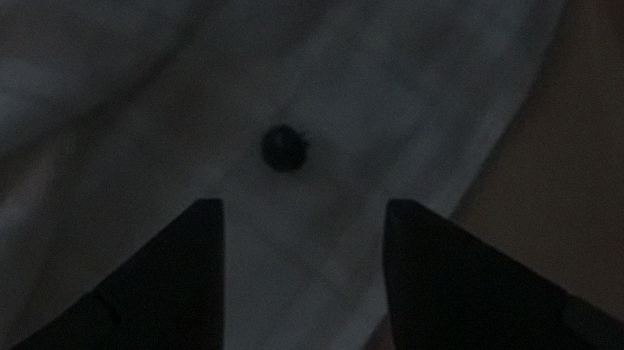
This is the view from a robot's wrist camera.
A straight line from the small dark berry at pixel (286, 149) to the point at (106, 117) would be 0.055 metres long.
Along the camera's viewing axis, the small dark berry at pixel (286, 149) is 0.228 metres out.
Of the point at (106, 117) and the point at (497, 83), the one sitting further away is the point at (497, 83).
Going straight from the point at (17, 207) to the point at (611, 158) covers 0.198 metres.
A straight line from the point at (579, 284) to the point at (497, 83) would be 0.071 metres long.
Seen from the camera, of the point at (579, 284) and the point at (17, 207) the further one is the point at (579, 284).
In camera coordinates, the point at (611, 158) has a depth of 0.267 metres.
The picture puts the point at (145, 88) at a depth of 0.218 metres.
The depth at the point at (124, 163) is 0.214 metres.
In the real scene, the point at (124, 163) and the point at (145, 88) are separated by 0.023 metres, point to point.
